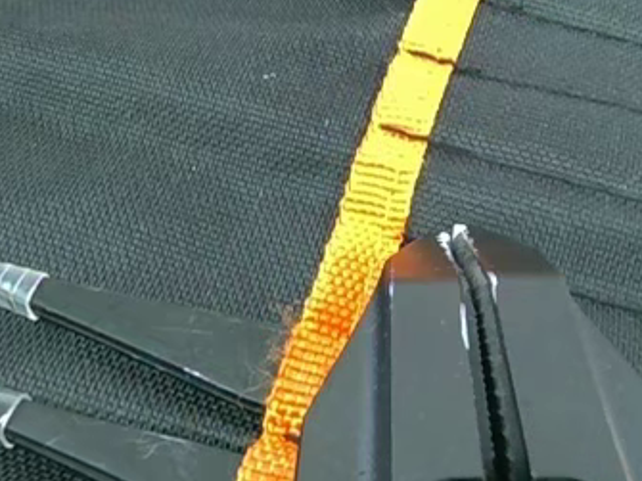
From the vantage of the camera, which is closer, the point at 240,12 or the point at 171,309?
the point at 171,309

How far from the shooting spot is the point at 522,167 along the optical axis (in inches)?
4.26

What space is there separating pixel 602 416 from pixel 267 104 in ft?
0.241

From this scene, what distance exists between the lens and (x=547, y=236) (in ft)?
0.339

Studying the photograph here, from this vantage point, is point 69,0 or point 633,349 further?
point 69,0

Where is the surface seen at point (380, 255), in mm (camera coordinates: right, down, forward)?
(8, 2, 103)

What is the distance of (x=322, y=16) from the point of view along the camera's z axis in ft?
0.418

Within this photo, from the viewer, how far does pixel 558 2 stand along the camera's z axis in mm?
124

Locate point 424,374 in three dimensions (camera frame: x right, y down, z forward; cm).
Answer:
(0.9, 1.1, 6.5)

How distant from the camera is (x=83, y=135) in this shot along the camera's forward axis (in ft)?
0.383

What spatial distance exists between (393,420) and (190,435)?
42mm

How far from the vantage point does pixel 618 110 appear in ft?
0.373

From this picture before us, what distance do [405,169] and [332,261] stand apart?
0.018m

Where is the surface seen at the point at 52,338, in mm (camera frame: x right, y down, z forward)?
(-35, 13, 101)

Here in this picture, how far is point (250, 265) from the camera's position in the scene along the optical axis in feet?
0.349

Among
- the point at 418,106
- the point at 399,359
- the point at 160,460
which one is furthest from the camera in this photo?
the point at 418,106

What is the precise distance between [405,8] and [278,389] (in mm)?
69

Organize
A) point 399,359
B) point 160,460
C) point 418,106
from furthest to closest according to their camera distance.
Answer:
point 418,106 > point 160,460 > point 399,359

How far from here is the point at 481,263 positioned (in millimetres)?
82

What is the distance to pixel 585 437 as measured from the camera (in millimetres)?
59

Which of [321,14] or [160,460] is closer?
[160,460]

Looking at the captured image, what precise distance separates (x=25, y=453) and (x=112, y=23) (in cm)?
7.1
